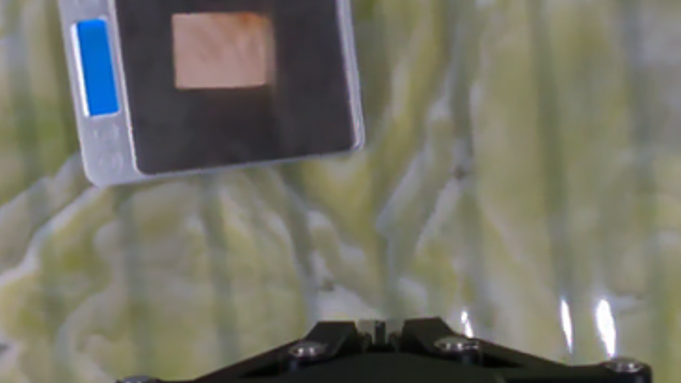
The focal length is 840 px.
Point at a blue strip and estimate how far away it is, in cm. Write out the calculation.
Location: (92, 30)
Endpoints: (91, 22), (103, 114)
Apparent size = √((103 - 91)² + (114 - 22)²) = 93 px
Physical size ≈ 4.1 cm
Distance from the camera = focal length × physical size / apparent size = 840 × 4.1 / 93 = 37.0 cm
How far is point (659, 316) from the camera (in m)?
0.39
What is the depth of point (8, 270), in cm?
39.9
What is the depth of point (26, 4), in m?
0.39
